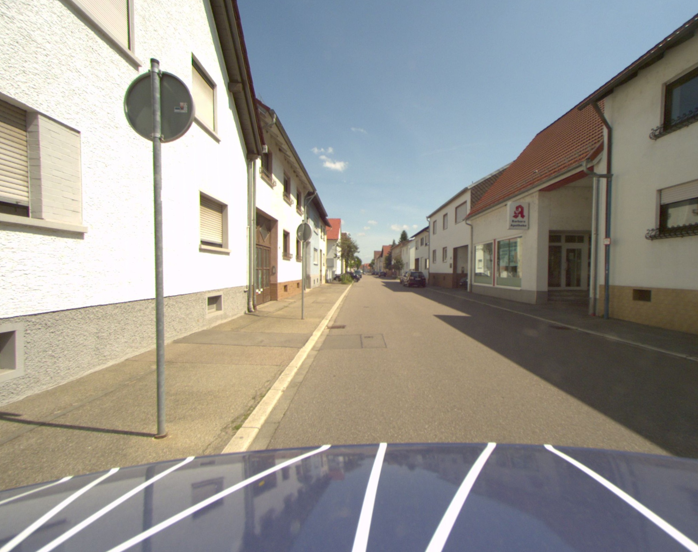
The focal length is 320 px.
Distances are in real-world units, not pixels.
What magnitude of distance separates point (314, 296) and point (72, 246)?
1502 centimetres

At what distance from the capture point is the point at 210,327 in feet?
26.8

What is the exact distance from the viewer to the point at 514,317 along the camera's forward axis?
11.2 m

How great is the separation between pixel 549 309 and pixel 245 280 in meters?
11.8

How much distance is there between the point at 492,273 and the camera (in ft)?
59.0

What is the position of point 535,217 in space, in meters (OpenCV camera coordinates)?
(8.36, -2.59, 13.55)

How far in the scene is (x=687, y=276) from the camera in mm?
6781

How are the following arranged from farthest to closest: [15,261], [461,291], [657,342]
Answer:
[461,291]
[657,342]
[15,261]

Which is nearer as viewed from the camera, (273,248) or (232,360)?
(232,360)

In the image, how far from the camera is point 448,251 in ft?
89.8

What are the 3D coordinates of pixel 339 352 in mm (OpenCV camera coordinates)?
(-154, 1597, 6721)

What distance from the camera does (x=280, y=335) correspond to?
8336 mm

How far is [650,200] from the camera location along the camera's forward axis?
25.6 feet

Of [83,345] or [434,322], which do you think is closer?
[83,345]

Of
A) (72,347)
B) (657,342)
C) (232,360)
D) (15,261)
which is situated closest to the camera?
(15,261)

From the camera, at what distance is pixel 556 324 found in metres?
9.55

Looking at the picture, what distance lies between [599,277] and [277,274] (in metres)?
12.5

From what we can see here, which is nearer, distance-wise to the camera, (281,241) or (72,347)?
(72,347)

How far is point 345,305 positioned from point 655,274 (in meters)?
11.5

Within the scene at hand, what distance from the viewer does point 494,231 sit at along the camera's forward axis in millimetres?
17918

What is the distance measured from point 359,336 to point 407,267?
54.7 metres

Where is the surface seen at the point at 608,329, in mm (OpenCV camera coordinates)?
(7397, 1527, 8329)

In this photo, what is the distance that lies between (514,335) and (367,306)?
7.78 m
